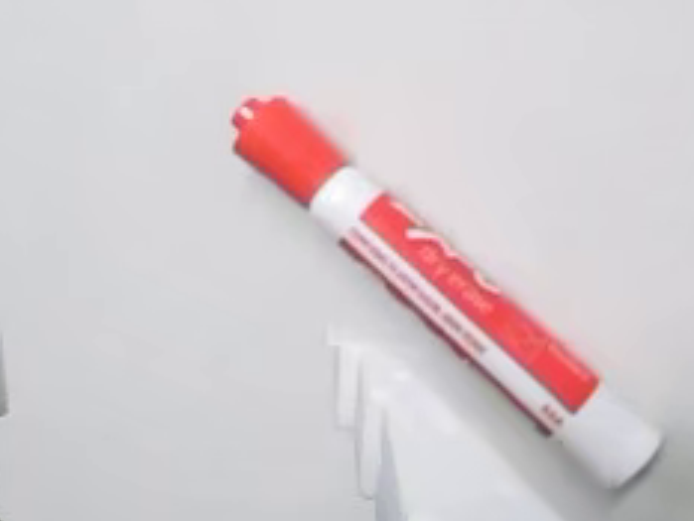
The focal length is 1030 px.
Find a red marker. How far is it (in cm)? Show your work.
Location: (451, 293)
Opposite edges: (243, 105), (645, 468)
Size in the image = √((645 - 243)² + (468 - 105)²) = 542 px
Physical size ≈ 12.1 cm
Distance from the camera = focal length × physical size / size in the image = 1030 × 12.1 / 542 = 23.0 cm
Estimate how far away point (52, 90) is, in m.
0.288
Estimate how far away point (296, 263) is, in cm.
26.5
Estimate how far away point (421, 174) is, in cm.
24.5
